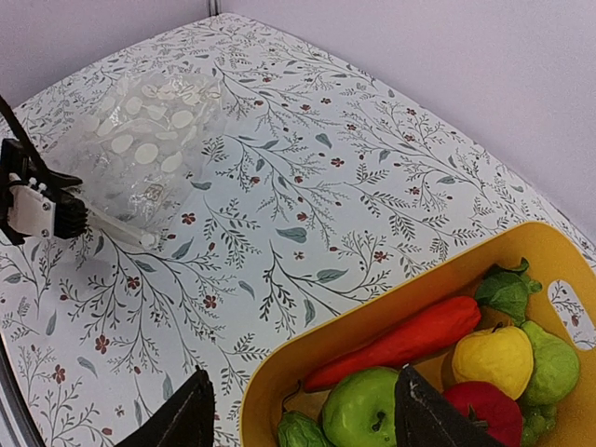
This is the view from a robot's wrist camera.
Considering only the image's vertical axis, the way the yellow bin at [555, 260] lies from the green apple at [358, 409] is up.
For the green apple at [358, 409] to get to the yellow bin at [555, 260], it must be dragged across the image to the right.
